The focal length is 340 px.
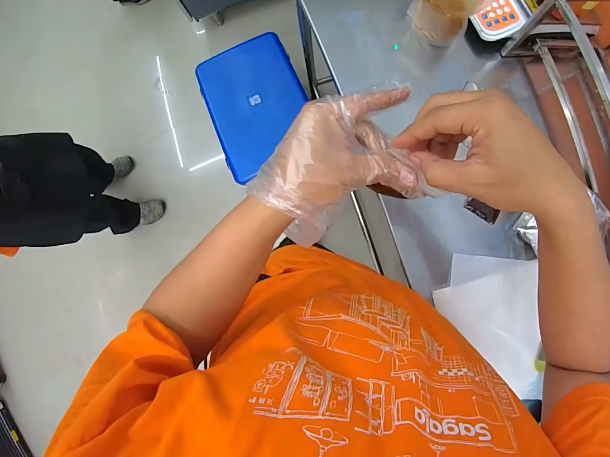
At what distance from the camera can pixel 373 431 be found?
0.680ft

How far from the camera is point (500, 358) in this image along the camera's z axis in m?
0.510

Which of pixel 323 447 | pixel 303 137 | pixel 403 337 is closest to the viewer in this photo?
pixel 323 447

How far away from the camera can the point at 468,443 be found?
7.94 inches

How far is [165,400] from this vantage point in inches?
7.42

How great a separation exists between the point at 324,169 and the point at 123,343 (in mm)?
230

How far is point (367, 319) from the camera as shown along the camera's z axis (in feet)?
1.122

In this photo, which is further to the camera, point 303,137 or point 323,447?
point 303,137

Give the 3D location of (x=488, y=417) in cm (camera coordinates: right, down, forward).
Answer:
(15.7, 16.2, 23.1)

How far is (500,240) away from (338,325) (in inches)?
19.40

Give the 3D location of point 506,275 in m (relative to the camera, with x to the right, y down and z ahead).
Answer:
(0.347, 0.076, 0.515)

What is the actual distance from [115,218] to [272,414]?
1414 mm

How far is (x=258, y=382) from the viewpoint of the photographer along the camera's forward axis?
0.702ft

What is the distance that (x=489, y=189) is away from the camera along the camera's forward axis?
0.209m

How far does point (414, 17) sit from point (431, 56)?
10.0cm

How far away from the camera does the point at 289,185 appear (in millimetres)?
267

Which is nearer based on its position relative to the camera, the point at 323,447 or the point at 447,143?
the point at 323,447

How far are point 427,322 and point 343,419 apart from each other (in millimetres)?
207

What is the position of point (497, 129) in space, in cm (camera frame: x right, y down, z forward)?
(12.2, -6.7, 18.9)

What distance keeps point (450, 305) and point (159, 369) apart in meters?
0.471

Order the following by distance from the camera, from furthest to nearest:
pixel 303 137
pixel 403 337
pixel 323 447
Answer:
pixel 403 337 → pixel 303 137 → pixel 323 447

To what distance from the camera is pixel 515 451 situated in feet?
0.631
